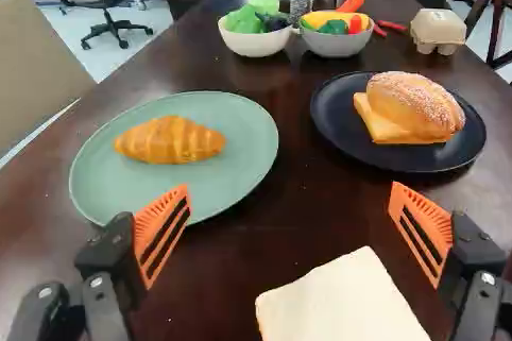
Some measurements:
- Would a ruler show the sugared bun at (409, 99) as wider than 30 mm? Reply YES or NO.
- YES.
